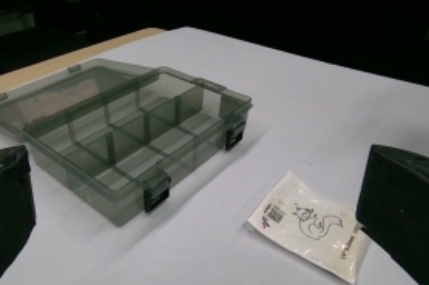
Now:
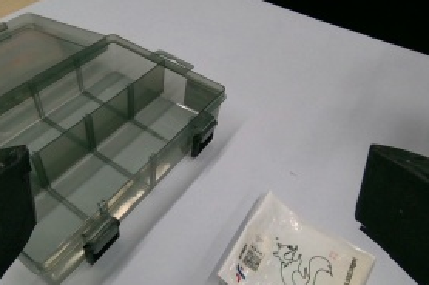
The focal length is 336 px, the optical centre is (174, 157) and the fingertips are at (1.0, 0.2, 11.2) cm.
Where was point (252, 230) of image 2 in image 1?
[275, 194]
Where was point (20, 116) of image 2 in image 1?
[94, 120]
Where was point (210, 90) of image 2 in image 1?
[239, 101]
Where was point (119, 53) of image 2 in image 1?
[168, 81]
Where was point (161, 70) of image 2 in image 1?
[200, 90]
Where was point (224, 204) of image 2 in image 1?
[252, 181]
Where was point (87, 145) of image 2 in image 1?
[143, 141]
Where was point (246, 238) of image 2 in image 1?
[270, 199]
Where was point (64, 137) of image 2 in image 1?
[125, 136]
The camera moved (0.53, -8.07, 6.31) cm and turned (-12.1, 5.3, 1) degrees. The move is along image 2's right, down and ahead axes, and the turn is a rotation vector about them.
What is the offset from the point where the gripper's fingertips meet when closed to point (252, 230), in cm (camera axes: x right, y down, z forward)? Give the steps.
In image 1: (275, 194)
Lens distortion: small
Without the rotation = (275, 194) rotated by (12.1, -5.3, -1) degrees = (242, 121)
Shift in y = 121 − 230 = -109 px
Pixels from centre = 121 − 157 = -36 px
Depth = (focal length × move down − pixels from centre × move ahead) ÷ shift = (336 × (-8.07) − (-36) × 6.31) ÷ (-109) = (-2711.52 − (-227.16)) ÷ (-109) = -2484.36 ÷ (-109) = 22.8 cm
Right of the camera = (x − centre x) × depth ÷ focal length = (252 − 174) × 22.8 ÷ 336 = 5.3 cm
Down from the camera = (y − centre y) × depth ÷ focal length = (230 − 157) × 22.8 ÷ 336 = 5.0 cm
From the fingertips = (right, down, depth) − fingertips = (5.3, 5.0, 22.8) − (1.0, 0.2, 11.2) = (4.3, 4.8, 11.6) cm
Would closing now pinch that exact spot? no
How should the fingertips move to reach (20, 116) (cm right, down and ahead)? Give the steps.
In image 1: (94, 120)
Lens distortion: small
Without the rotation = (94, 120) rotated by (12.1, -5.3, -1) degrees = (54, 45)
Shift in y = 45 − 116 = -71 px
Pixels from centre = 45 − 157 = -112 px
Depth = (focal length × move down − pixels from centre × move ahead) ÷ shift = (336 × (-8.07) − (-112) × 6.31) ÷ (-71) = (-2711.52 − (-706.72)) ÷ (-71) = -2004.8 ÷ (-71) = 28.2 cm
Right of the camera = (x − centre x) × depth ÷ focal length = (20 − 174) × 28.2 ÷ 336 = -12.9 cm
Down from the camera = (y − centre y) × depth ÷ focal length = (116 − 157) × 28.2 ÷ 336 = -3.4 cm
From the fingertips = (right, down, depth) − fingertips = (-12.9, -3.4, 28.2) − (1.0, 0.2, 11.2) = (-13.9, -3.6, 17.0) cm
Would closing now pinch that exact spot? no
